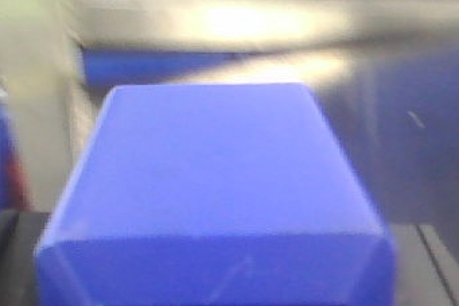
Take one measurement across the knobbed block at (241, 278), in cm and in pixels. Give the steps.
True span: about 4.1 cm
Opposite edges: (37, 278), (393, 278)
Span in pixels = 393 - 37 = 356 px
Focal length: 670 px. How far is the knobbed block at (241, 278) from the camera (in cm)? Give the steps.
Distance from the camera = focal length * true span / span in pixels = 670 * 4.1 / 356 = 7.7 cm
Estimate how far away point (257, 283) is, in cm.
7.4
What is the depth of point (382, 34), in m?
0.626
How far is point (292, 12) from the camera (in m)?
0.592
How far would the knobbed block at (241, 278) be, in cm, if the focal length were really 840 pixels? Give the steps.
Distance from the camera = focal length * true span / span in pixels = 840 * 4.1 / 356 = 9.7 cm
